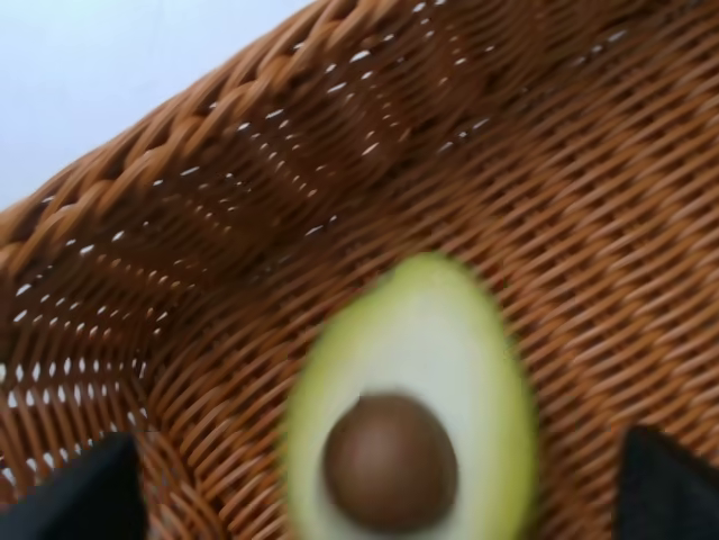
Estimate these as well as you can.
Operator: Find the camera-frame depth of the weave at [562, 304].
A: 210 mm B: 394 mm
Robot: A: 210 mm
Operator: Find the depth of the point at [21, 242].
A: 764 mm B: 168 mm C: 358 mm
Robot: B: 168 mm
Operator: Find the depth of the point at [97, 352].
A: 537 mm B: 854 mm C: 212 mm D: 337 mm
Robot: C: 212 mm
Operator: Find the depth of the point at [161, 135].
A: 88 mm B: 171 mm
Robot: B: 171 mm
